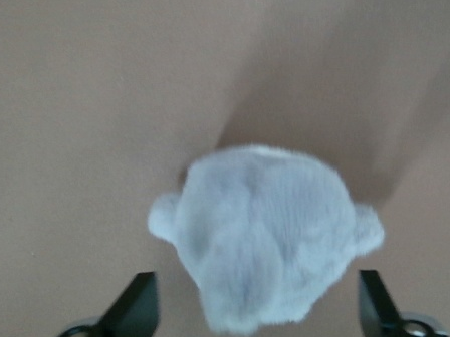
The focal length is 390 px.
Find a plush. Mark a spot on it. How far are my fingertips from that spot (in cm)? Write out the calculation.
Where the fingertips would meet: at (257, 281), depth ≈ 16.4 cm
Plush: at (264, 226), depth ≈ 15.8 cm
Ahead = object depth - fingertip depth = 15.8 - 16.4 = -0.6 cm
Right of the fingertips ≈ 0.3 cm
Down from the fingertips ≈ -2.5 cm
Total distance = √(ahead² + right² + down²) = √((-0.6)² + 0.3² + (-2.5)²) = 2.6 cm
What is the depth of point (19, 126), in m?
0.22
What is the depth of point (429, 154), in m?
0.22
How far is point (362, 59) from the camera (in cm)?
20.7
